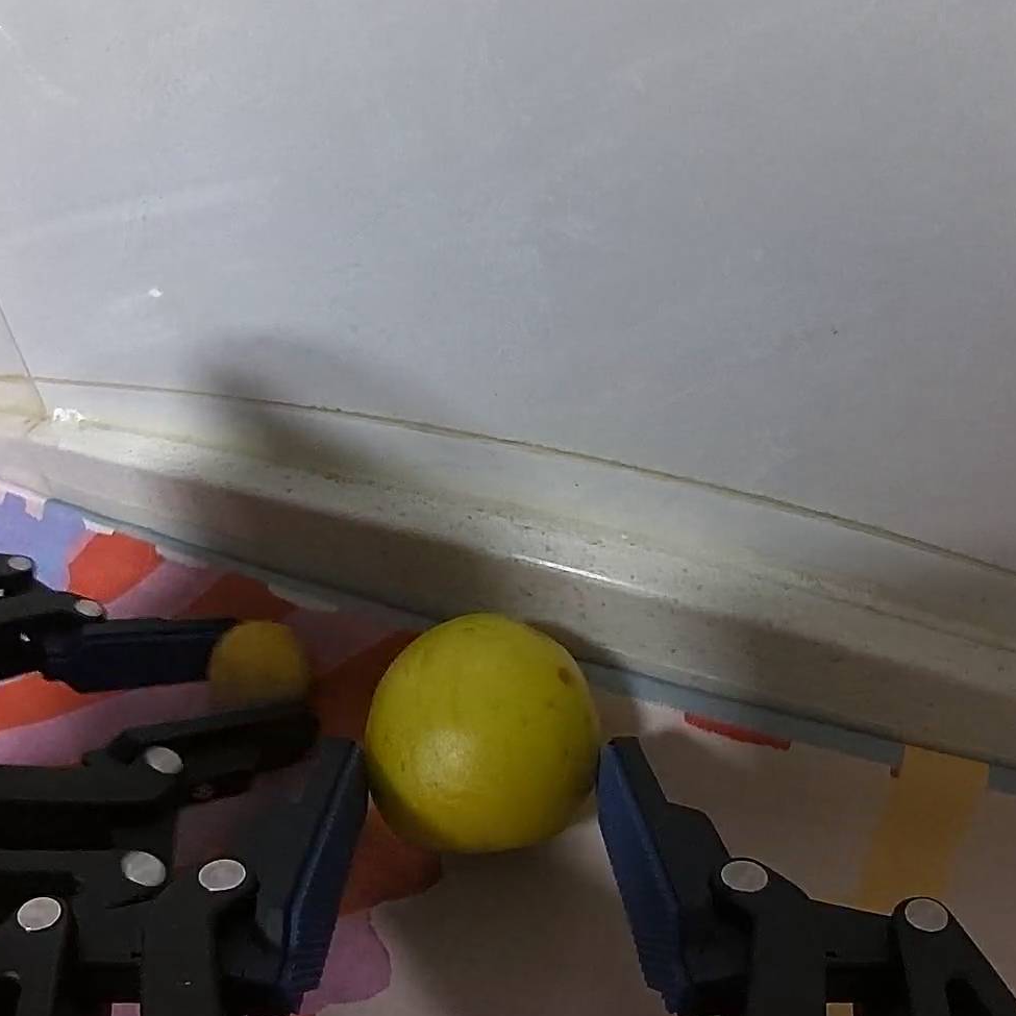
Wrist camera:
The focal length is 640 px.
**How wide is the large yellow fruit, so I know how far to open the claw (centimeters)?**
Approx. 4.3 centimeters

**camera to the large yellow fruit distance pls
(Unit: centimeters)**
Approx. 10.6 centimeters

